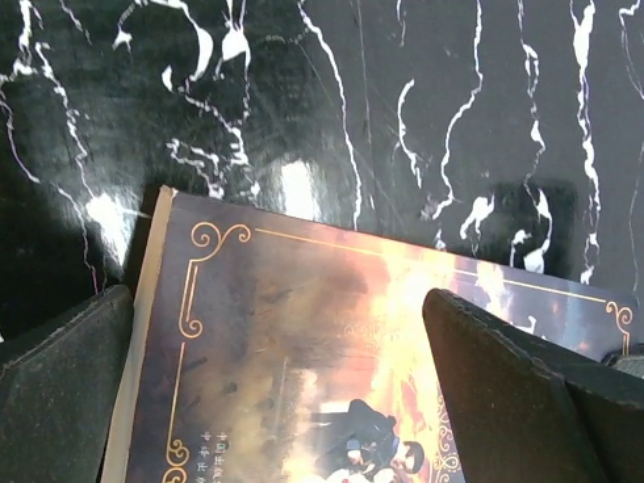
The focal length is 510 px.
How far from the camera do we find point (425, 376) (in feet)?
0.574

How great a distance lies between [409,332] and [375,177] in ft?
0.190

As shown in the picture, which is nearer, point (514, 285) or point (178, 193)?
point (178, 193)

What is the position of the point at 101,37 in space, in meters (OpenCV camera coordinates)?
(-0.061, -0.056, 0.136)

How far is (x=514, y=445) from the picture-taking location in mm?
100

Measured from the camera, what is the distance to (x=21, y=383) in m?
0.086

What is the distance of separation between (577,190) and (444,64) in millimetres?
103

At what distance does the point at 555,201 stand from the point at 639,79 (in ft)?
0.281

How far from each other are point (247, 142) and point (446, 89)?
0.286 feet

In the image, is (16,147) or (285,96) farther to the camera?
(285,96)

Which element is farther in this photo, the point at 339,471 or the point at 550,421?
the point at 339,471

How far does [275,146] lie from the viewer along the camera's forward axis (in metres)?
0.168

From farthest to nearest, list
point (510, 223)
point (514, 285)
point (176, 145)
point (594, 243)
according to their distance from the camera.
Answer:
1. point (594, 243)
2. point (510, 223)
3. point (514, 285)
4. point (176, 145)

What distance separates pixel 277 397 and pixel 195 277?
0.140ft

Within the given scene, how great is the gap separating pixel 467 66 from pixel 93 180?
149mm

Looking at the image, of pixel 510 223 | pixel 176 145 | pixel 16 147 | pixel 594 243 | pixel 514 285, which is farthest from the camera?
pixel 594 243

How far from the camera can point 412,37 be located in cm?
19.2

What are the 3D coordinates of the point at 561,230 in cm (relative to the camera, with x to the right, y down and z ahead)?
(11.5, -0.5, 25.3)

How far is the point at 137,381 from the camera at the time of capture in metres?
0.131

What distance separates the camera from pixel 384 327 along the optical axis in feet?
0.548

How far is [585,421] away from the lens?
77mm

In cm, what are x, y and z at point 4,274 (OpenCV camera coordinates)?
(-8.5, 0.9, 13.2)

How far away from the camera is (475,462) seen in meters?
0.120
